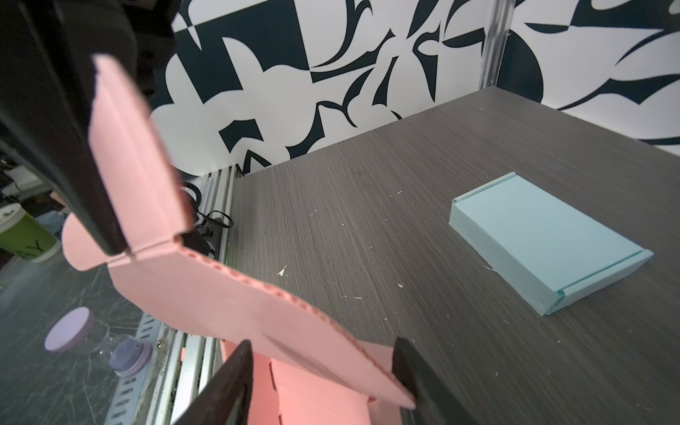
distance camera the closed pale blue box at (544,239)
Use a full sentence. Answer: The closed pale blue box at (544,239) sits 26.5 centimetres from the camera.
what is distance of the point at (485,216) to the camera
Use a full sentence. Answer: Looking through the camera, the point at (485,216) is about 30.5 centimetres away.
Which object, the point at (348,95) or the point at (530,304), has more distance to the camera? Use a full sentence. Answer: Of the point at (348,95) and the point at (530,304), the camera is farther from the point at (348,95).
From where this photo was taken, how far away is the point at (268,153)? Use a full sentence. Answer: The picture puts the point at (268,153) at a depth of 67.4 centimetres.
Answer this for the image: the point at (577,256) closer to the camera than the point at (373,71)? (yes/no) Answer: yes
